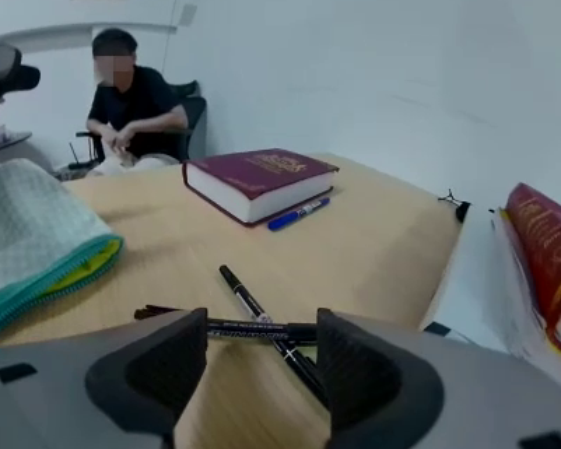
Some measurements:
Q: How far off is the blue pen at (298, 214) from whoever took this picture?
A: 27.9 cm
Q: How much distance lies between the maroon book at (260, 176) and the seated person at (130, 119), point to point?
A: 97.9 cm
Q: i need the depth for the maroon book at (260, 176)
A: 27.2 cm
